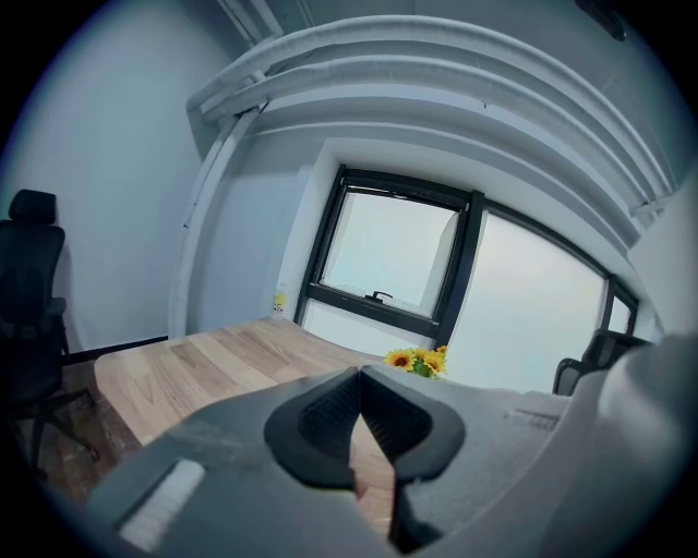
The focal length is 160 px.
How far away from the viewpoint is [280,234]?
801 mm

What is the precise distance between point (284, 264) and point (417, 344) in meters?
0.911

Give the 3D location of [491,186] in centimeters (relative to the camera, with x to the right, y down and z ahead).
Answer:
(79.2, -55.7, 70.0)

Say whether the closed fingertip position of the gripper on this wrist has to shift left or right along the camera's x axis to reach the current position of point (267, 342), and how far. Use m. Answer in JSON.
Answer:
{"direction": "left", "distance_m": 0.331}

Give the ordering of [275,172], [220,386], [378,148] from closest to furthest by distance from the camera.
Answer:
[220,386] < [378,148] < [275,172]

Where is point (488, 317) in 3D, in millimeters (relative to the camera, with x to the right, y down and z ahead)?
(856, 219, 868)

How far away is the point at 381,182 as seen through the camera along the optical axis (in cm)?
96.7

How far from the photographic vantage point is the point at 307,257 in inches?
40.05

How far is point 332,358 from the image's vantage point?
23.60 inches

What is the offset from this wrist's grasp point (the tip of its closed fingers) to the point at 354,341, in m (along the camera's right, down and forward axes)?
(0.001, 0.333, 0.942)

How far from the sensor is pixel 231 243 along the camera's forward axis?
3.032 ft

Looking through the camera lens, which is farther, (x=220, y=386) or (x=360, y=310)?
(x=360, y=310)

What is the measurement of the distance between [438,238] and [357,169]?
0.726 meters

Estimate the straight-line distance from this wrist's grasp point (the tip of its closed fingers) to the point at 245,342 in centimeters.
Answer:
57.7

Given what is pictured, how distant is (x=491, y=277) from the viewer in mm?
867

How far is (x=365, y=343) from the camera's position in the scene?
40.74 inches

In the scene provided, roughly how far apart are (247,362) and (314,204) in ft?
2.839

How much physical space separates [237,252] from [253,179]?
0.514m

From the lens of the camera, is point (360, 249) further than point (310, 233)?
Yes

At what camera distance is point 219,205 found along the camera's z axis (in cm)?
98.3

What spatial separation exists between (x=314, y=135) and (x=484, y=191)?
3.590 ft

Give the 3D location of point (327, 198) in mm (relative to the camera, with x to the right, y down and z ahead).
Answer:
(-173, -567, 1021)

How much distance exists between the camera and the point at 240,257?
0.895 metres

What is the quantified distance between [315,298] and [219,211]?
0.994 meters

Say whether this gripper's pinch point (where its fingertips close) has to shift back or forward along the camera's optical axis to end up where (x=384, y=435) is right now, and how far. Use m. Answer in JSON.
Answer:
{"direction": "back", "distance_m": 0.036}

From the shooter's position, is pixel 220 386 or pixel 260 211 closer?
pixel 220 386

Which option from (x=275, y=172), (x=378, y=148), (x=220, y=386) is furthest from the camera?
(x=275, y=172)
